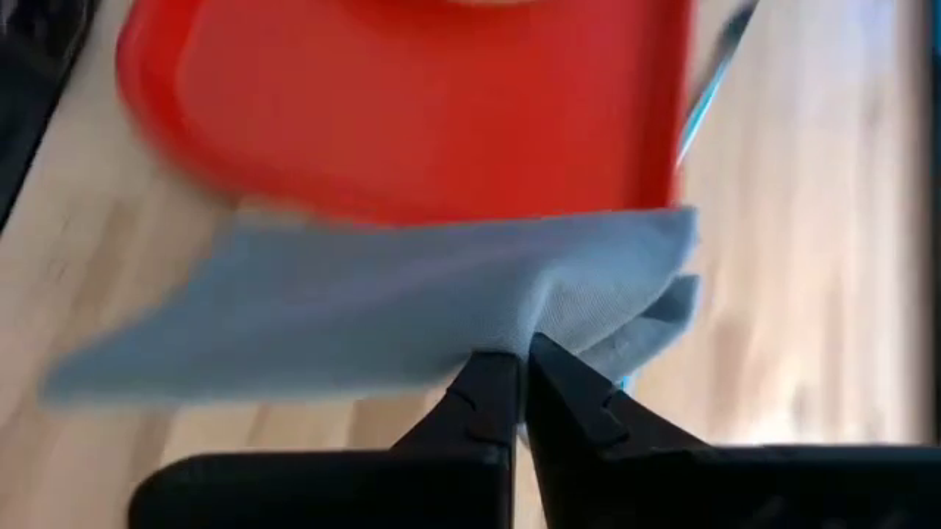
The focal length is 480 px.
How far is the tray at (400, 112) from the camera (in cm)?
31.2
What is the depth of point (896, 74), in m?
0.55
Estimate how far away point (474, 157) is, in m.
0.33
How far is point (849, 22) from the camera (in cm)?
52.8
